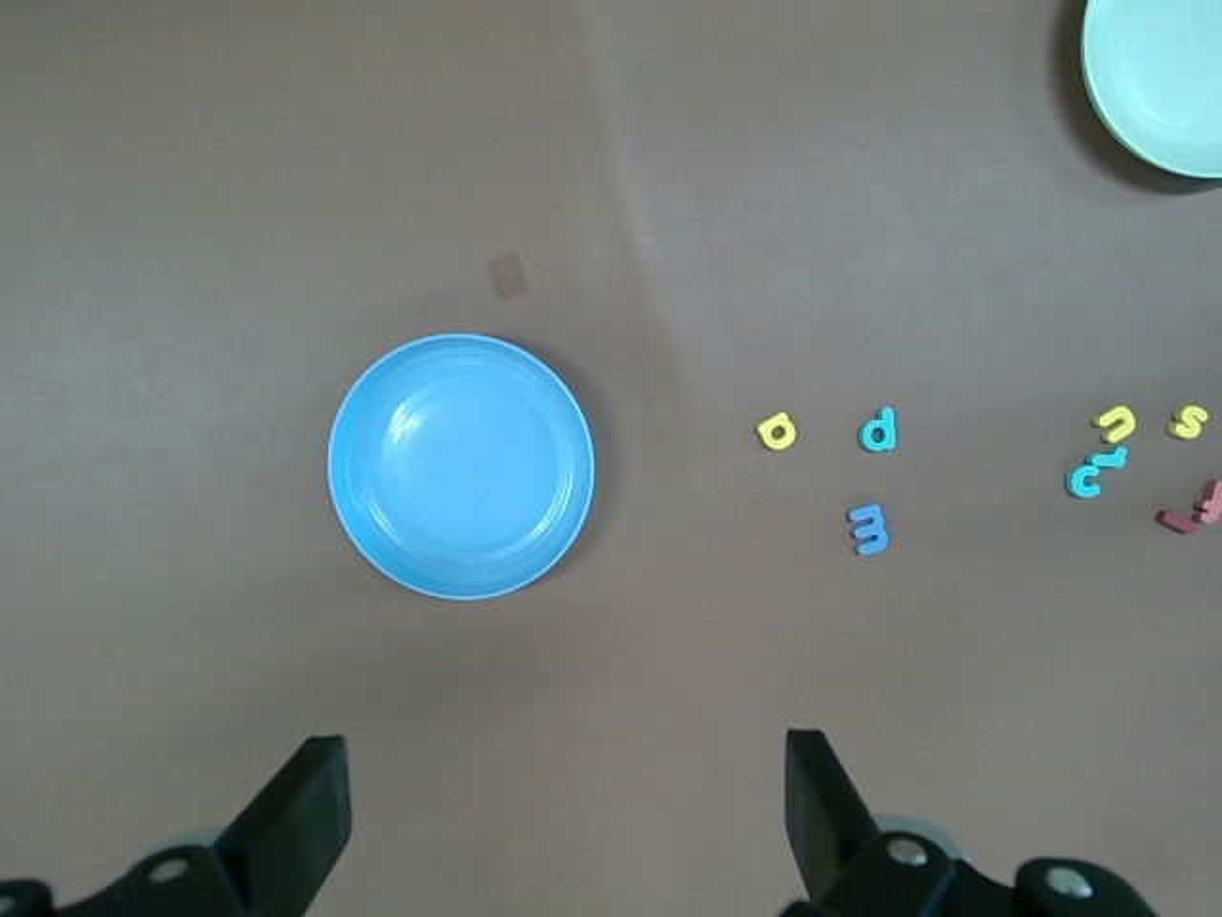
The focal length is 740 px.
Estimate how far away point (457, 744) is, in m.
0.596
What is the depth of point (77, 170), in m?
0.551
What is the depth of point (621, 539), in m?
0.575
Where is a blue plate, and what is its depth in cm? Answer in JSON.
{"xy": [463, 465], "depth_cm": 56.5}
